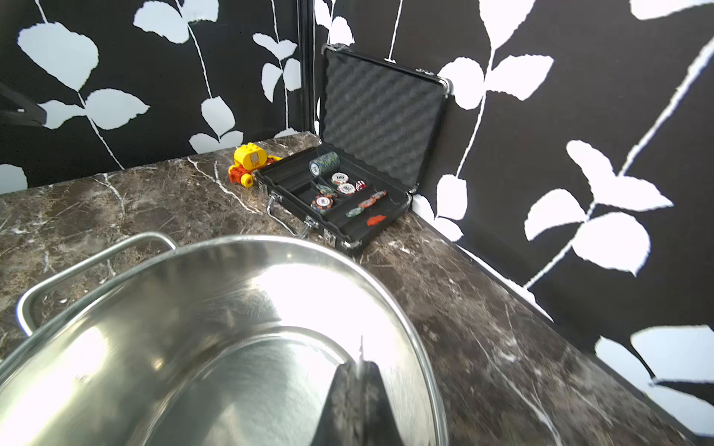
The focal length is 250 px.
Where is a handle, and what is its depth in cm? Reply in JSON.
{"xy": [308, 225], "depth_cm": 45.7}
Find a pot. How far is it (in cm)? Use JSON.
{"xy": [154, 344], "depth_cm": 23.7}
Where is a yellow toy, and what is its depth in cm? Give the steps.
Pixel: (251, 158)
Edge pixels: (242, 184), (261, 148)
Apparent size = sqrt((261 - 242)^2 + (184 - 148)^2) = 41 px
True size: about 8.8 cm
Depth = focal length * true size / apparent size = 250 * 8.8 / 41 = 53.7 cm
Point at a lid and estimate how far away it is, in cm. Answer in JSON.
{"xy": [383, 101], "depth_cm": 50.8}
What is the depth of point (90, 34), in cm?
46.5
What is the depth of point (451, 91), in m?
0.438
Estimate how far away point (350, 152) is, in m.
0.618
